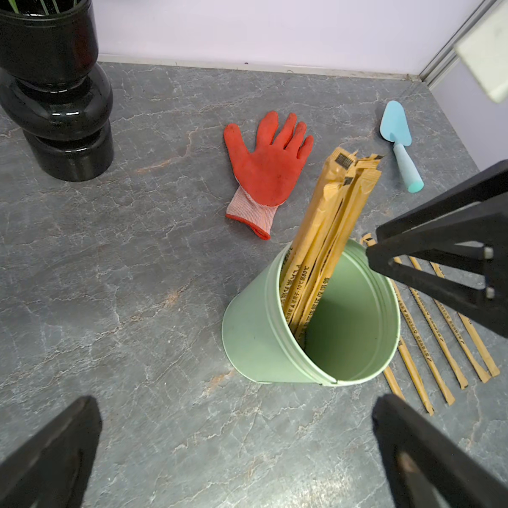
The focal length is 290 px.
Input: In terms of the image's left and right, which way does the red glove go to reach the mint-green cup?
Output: Right
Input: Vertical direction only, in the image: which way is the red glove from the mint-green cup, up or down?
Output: Up
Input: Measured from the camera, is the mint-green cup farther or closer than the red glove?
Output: Closer
